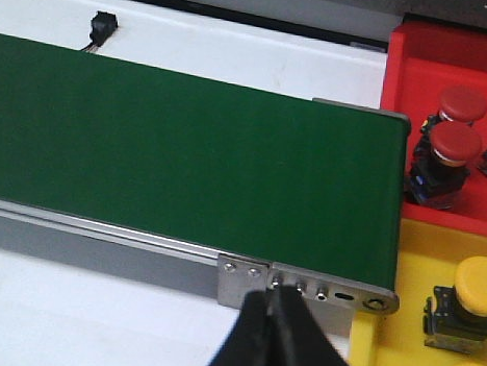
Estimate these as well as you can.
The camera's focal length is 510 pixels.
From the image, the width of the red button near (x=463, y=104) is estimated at 3.5 cm.
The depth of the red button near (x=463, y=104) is 39.9 cm.
